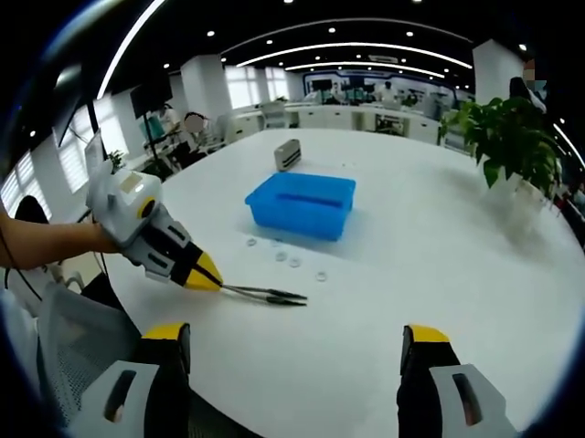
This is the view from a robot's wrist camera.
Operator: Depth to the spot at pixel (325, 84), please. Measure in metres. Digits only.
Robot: 4.22
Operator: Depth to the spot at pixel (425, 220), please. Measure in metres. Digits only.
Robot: 0.31
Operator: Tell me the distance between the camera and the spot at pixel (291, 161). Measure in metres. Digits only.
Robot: 0.53
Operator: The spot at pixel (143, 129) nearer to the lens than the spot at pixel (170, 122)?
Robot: yes
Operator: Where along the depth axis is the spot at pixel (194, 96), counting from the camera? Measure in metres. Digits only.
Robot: 2.93
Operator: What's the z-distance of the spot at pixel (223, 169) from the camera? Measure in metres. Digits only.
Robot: 0.62
